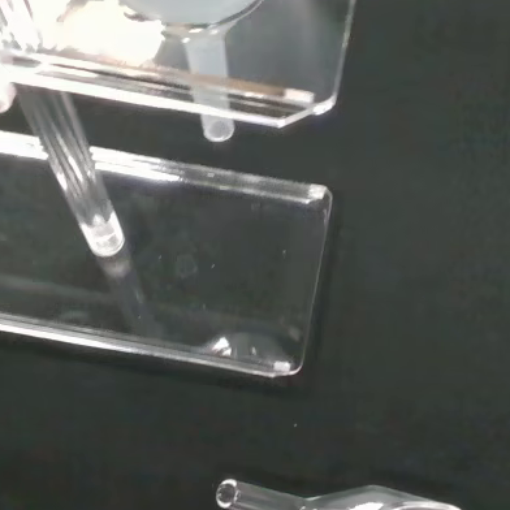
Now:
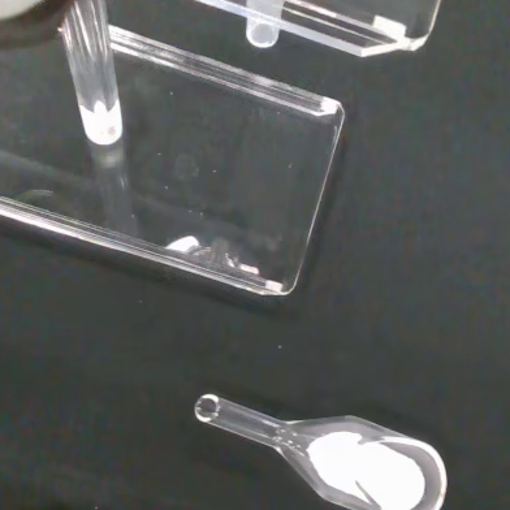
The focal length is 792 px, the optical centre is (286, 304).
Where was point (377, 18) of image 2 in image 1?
[288, 91]
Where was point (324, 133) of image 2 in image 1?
[315, 217]
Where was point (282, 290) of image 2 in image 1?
[291, 370]
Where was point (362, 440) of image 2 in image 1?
[382, 508]
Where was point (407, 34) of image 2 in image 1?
[316, 100]
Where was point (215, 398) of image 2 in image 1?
[233, 483]
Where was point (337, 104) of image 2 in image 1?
[324, 189]
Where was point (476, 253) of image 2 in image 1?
[479, 309]
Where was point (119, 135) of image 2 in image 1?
[121, 245]
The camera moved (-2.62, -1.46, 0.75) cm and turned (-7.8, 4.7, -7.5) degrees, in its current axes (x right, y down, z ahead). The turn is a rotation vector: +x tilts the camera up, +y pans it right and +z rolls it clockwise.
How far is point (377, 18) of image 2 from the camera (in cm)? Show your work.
Same point in image 1: (288, 91)
Lens distortion: small
With the camera's turn undone = (288, 91) rotated by (7.8, -4.7, 7.5) degrees = (258, -32)
Shift in x = 258 - 377 = -119 px
Pixels from centre = 258 - 286 = -28 px
Depth = (focal length × move right - pixels from centre × move ahead) / shift = (792 × (-2.62) - (-28) × 0.75) / (-119) = (-2075.04 - (-21)) / (-119) = -2054.04 / (-119) = 17.3 cm
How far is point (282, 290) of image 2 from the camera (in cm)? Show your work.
Same point in image 1: (291, 370)
Lens distortion: small
With the camera's turn undone = (291, 370) rotated by (7.8, -4.7, 7.5) degrees = (224, 258)
Shift in x = 224 - 282 = -58 px
Pixels from centre = 224 - 286 = -62 px
Depth = (focal length × move right - pixels from centre × move ahead) / shift = (792 × (-2.62) - (-62) × 0.75) / (-58) = (-2075.04 - (-46.5)) / (-58) = -2028.54 / (-58) = 35.0 cm
